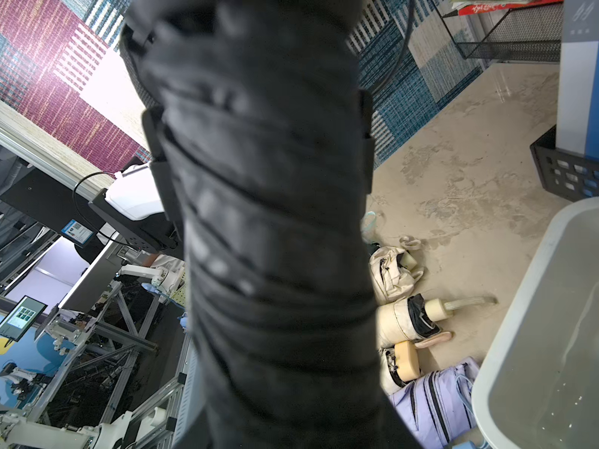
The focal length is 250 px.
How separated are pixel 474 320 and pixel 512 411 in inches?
6.45

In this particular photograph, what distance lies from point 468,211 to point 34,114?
1008 mm

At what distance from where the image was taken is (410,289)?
0.438 m

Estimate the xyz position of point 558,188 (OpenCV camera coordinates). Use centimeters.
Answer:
(37.7, -4.9, 36.9)

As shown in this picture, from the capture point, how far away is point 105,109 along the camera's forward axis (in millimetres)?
632

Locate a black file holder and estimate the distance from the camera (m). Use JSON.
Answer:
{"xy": [584, 182], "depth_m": 0.323}

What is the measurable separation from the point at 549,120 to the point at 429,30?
36.8 cm

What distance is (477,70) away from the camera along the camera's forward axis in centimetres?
70.3

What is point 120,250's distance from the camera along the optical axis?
0.934m

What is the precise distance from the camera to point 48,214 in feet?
2.481

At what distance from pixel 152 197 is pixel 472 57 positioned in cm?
78.2

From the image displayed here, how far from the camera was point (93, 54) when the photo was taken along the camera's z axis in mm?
573

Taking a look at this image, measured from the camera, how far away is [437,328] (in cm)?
37.8

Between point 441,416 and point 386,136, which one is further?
point 386,136

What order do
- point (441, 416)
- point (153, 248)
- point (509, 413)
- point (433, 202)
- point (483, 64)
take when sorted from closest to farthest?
point (509, 413) → point (441, 416) → point (153, 248) → point (433, 202) → point (483, 64)

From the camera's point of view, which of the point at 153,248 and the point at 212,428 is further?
the point at 153,248

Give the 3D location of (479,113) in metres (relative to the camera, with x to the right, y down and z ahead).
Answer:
(0.417, -0.239, 0.585)

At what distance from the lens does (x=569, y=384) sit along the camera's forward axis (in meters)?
0.263
